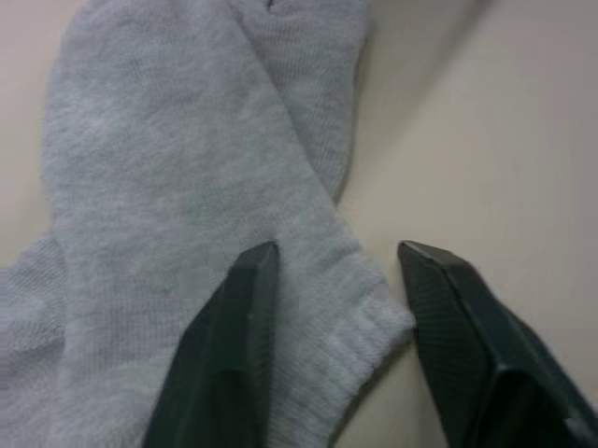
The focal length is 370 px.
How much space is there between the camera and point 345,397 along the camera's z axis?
0.269 feet

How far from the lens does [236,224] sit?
0.332ft

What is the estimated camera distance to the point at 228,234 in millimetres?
101

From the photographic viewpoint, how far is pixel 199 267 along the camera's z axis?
97 mm

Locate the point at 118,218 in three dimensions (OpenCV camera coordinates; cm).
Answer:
(-5.1, -0.1, 10.3)

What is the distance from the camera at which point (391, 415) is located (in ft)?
0.264

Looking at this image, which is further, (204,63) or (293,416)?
(204,63)

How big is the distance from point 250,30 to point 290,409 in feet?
0.367

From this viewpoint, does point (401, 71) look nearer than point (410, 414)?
No

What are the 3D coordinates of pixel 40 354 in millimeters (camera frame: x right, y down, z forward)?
(-66, 33, 92)

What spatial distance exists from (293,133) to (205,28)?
49 millimetres

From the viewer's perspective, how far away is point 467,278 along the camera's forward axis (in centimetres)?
7.2

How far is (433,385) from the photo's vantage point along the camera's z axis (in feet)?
0.252

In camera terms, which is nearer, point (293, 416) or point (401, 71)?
point (293, 416)

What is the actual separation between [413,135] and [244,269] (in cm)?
6.8

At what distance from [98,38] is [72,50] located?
0.034 ft

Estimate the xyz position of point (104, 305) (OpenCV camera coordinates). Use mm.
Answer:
(-49, 21, 92)

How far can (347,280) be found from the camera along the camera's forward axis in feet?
0.305

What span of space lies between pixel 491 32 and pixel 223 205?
0.352 feet

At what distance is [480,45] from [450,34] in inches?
0.42

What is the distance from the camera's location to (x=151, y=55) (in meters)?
0.120
